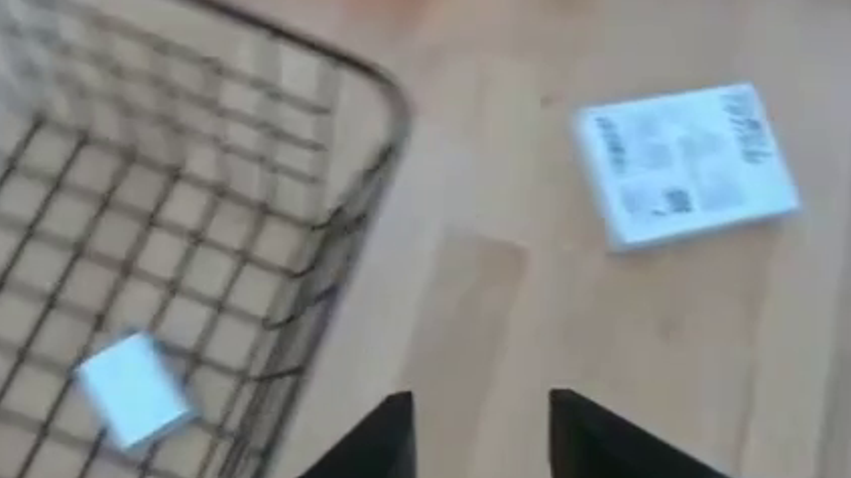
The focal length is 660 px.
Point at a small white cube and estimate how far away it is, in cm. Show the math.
Pixel: (138, 390)
Edges: (108, 343), (160, 439)
Apparent size = √((160 − 108)² + (439 − 343)²) = 109 px
Physical size ≈ 5.0 cm
Depth = focal length × physical size ÷ apparent size = 660 × 5.0 ÷ 109 = 30.3 cm
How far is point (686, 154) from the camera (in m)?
0.363
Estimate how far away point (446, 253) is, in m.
0.345
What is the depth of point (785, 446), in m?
0.346
